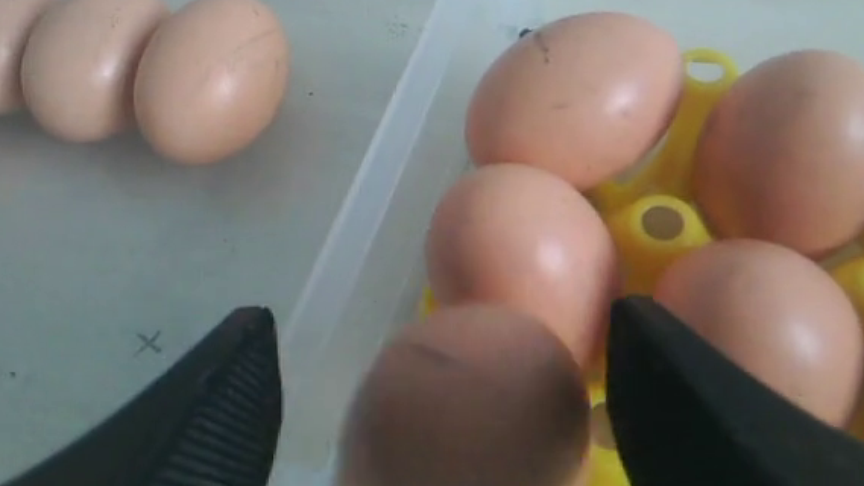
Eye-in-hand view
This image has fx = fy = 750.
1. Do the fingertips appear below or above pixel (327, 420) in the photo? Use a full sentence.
The fingertips appear above pixel (327, 420) in the photo.
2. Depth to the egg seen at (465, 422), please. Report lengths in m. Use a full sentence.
In this image, the depth of the egg seen at (465, 422) is roughly 0.11 m.
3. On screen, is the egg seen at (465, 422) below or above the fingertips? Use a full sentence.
The egg seen at (465, 422) appears below the fingertips in the photo.
